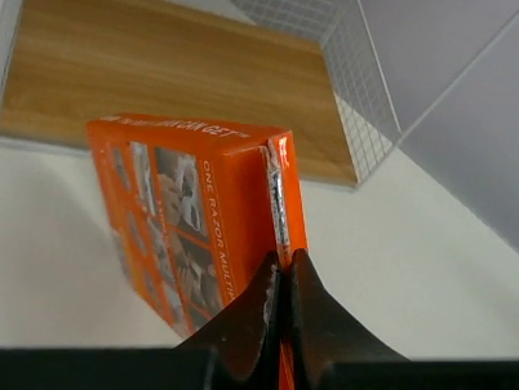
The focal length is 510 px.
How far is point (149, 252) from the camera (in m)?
0.25
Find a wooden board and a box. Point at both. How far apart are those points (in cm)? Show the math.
Wooden board: at (102, 48), depth ≈ 41.7 cm
Box: at (202, 195), depth ≈ 16.8 cm
Gap across the image ≈ 17.6 cm
Depth gap = 41.7 − 16.8 = 24.9 cm
Total distance = √(gap across the image² + depth gap²) = √(17.6² + 24.9²) = 30.5 cm
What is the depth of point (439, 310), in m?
0.43
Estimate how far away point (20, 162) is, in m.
0.34
